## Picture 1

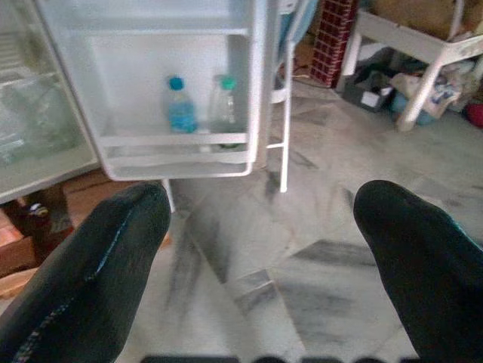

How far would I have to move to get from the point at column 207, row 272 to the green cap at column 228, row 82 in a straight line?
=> 52.9 cm
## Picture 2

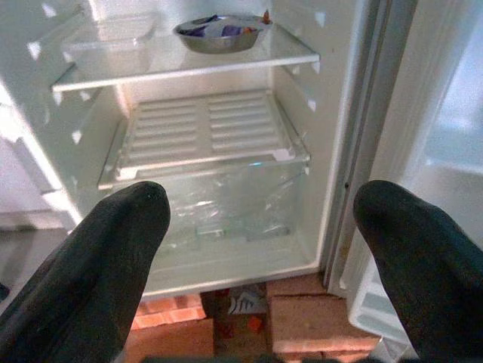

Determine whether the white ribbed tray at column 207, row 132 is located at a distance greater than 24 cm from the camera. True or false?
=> true
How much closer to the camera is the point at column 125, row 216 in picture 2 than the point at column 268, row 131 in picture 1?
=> 68.0 cm
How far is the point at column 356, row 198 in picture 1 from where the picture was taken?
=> 10.3 cm
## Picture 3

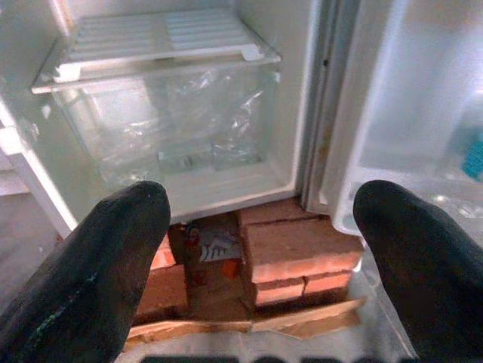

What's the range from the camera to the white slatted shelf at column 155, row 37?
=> 48.9 cm
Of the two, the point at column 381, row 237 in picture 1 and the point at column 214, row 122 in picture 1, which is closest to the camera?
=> the point at column 381, row 237 in picture 1
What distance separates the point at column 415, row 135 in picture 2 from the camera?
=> 26.9 cm
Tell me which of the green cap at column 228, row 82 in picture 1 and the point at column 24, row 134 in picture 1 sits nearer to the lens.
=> the green cap at column 228, row 82 in picture 1
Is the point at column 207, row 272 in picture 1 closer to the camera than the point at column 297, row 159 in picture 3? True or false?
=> false
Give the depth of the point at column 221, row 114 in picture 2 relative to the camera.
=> 63.0 cm
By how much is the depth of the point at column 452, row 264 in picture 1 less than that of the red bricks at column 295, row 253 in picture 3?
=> 48.9 cm
